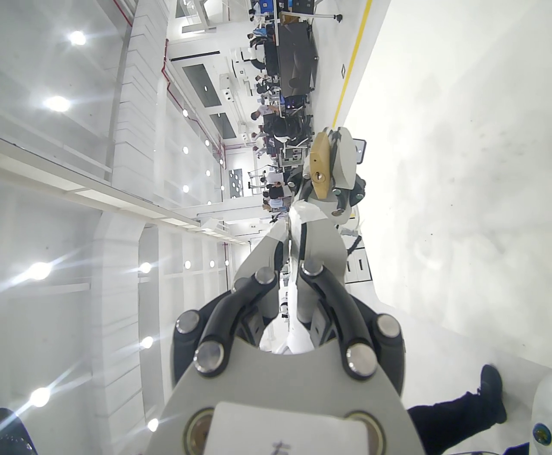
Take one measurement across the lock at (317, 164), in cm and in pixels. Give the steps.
Physical span ≈ 1.7 cm
Edge pixels: (309, 165), (330, 164)
Apparent span = √((330 − 309)² + (165 − 164)²) = 21 px
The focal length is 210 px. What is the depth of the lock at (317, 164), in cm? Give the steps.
Distance from the camera = focal length × physical span / apparent span = 210 × 1.7 / 21 = 17.0 cm
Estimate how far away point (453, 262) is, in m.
0.307
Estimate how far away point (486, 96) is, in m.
0.218
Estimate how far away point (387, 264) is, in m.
0.532
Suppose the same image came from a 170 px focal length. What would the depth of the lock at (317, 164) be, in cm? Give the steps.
Distance from the camera = focal length × physical span / apparent span = 170 × 1.7 / 21 = 13.8 cm
